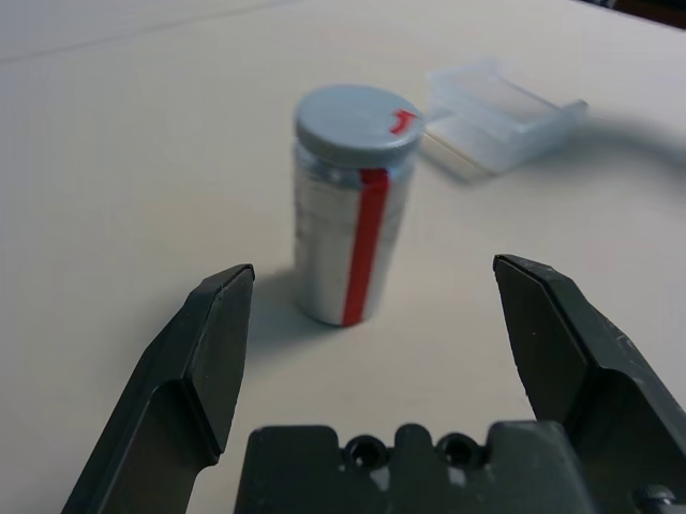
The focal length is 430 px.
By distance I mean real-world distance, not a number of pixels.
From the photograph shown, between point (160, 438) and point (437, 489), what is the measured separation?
0.161 ft

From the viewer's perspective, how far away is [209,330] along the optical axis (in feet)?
0.29

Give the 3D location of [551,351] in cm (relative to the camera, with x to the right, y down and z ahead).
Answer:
(4.4, 2.0, 9.1)

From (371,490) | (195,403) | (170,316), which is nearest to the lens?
(371,490)

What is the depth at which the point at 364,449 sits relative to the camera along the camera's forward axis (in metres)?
0.06

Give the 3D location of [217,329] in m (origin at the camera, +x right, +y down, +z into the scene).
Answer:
(-0.028, 0.016, 0.093)

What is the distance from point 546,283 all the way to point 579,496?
52mm

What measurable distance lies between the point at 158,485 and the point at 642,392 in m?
0.08

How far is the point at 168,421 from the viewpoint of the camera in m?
0.08

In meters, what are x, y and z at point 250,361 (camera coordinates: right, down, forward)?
(-0.048, 0.051, 0.212)

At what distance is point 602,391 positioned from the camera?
0.08m

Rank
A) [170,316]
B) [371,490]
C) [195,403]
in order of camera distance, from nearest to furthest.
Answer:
[371,490] → [195,403] → [170,316]

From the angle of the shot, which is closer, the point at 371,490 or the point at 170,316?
the point at 371,490

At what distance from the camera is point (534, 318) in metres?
0.10

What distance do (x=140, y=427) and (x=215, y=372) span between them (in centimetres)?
2.3

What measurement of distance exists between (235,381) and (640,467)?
0.08 m

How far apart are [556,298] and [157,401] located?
0.08m

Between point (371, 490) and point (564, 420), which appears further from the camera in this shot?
point (564, 420)

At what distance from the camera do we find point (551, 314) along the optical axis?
9.1 centimetres

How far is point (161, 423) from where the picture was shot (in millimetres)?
75

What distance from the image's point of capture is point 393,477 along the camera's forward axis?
0.183ft

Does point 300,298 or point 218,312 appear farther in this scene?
point 300,298

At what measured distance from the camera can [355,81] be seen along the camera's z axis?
1.453 feet
